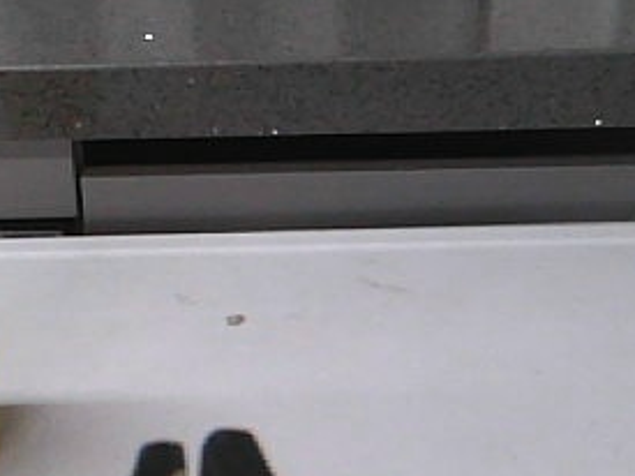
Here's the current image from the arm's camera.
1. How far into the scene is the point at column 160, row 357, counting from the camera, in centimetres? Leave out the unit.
49.3
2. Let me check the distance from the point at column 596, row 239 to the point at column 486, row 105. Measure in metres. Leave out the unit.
0.093
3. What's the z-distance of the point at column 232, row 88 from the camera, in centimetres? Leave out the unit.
56.1
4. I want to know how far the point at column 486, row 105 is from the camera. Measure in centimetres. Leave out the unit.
57.3
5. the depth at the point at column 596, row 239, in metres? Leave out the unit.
0.601
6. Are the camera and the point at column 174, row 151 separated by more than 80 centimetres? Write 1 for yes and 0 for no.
0
